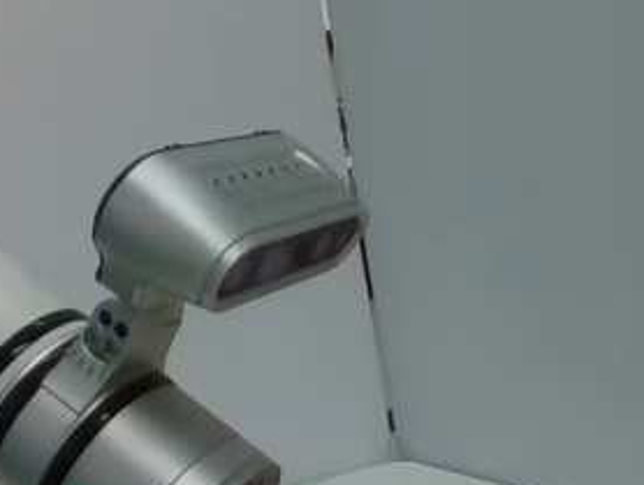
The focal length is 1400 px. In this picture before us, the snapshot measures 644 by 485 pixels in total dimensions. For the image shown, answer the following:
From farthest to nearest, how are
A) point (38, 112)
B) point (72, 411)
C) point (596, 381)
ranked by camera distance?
1. point (38, 112)
2. point (596, 381)
3. point (72, 411)

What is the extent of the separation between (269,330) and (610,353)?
28.9 cm

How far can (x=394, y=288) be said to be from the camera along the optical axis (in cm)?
101.3

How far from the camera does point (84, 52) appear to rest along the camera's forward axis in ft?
3.111

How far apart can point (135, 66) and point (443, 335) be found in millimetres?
276

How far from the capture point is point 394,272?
3.310 feet

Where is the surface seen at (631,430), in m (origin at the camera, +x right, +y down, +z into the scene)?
(0.180, 0.110, 0.806)

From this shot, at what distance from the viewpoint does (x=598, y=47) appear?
76.1cm

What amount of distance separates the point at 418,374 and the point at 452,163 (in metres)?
0.176

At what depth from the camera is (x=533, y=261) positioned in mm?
858

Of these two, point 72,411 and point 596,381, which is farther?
point 596,381

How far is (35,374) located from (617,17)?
16.38 inches

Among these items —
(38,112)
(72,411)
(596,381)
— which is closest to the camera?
(72,411)

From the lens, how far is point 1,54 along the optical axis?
0.926m

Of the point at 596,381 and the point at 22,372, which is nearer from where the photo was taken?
the point at 22,372

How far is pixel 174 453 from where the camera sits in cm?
44.2

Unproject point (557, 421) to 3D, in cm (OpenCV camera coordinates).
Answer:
(14.7, 11.2, 87.1)

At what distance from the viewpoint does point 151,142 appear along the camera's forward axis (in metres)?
0.969

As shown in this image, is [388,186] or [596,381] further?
[388,186]

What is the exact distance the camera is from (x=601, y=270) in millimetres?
802

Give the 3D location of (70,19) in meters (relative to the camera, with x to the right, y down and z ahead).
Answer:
(-0.162, -0.145, 0.944)

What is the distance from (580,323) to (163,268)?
1.510 ft

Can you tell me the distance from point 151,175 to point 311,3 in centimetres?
61.6
